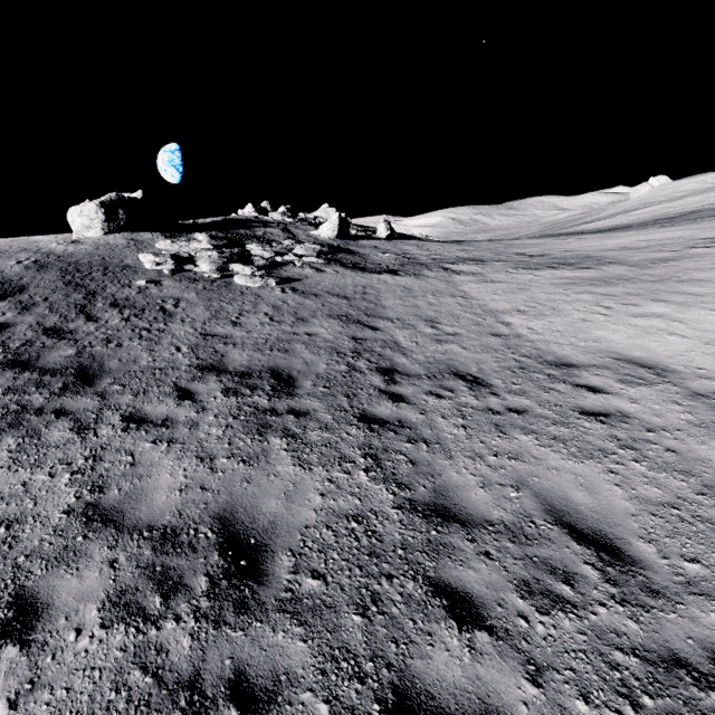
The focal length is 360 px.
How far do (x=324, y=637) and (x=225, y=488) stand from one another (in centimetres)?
236

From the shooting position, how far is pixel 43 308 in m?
11.0

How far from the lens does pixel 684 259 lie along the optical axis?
14445 mm

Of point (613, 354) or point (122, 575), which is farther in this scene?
point (613, 354)

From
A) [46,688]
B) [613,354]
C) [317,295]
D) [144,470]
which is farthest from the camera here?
[317,295]

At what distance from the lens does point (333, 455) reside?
561 cm

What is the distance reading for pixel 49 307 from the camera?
36.4 feet

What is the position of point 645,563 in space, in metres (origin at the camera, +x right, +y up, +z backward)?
(3.20, -2.29, -3.98)

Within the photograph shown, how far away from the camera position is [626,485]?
5.04 meters

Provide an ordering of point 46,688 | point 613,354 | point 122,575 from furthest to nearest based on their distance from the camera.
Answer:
point 613,354 → point 122,575 → point 46,688

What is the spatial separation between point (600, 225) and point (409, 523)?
55.3 metres

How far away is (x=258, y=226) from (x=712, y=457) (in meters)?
29.0

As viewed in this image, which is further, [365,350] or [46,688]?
[365,350]

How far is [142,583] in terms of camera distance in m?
3.70

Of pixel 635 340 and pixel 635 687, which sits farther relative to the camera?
pixel 635 340

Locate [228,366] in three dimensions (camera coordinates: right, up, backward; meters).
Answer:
(-2.99, -0.22, -8.28)

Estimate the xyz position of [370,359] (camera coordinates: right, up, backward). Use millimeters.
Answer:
(325, -42, -9039)

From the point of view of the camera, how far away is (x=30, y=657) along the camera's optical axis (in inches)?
121

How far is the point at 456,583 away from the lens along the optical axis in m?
3.79

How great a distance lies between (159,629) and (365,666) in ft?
6.30

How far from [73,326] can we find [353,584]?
1065 cm

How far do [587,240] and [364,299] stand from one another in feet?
62.0

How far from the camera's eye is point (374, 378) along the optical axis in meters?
8.09
